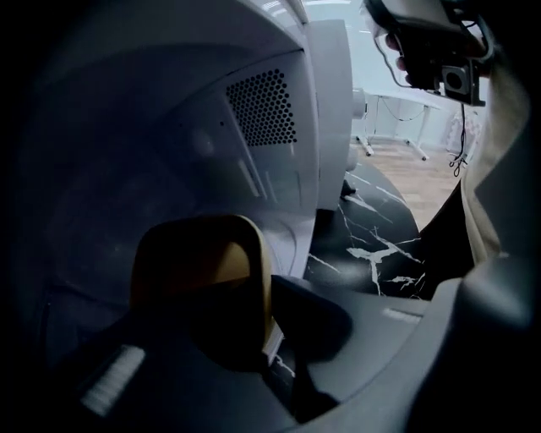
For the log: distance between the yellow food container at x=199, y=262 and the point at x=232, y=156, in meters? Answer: 0.134 meters
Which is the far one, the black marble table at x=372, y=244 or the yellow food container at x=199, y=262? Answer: the black marble table
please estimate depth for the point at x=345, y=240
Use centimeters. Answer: 18.5 centimeters
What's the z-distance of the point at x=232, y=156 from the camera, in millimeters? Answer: 136 millimeters
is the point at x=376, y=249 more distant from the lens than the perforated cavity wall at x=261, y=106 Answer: yes
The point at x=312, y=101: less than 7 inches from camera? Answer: yes
